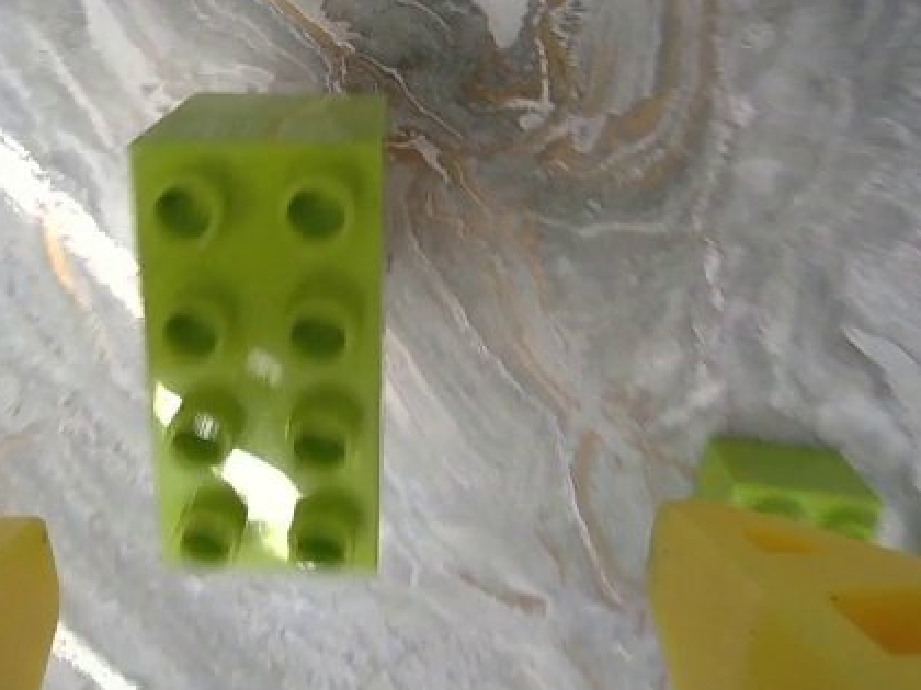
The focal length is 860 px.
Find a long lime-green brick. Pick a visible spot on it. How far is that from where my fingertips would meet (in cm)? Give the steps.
Where the fingertips would meet: at (350, 548), depth ≈ 9.3 cm
Long lime-green brick: at (259, 334), depth ≈ 11.1 cm
Ahead = object depth - fingertip depth = 11.1 - 9.3 = 1.8 cm
Right of the fingertips ≈ -1.1 cm
Down from the fingertips ≈ -2.1 cm
Distance = √(ahead² + right² + down²) = √(1.8² + (-1.1)² + (-2.1)²) = 3.0 cm
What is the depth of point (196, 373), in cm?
11.3
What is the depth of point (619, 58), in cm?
17.3
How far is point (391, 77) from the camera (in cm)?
17.7
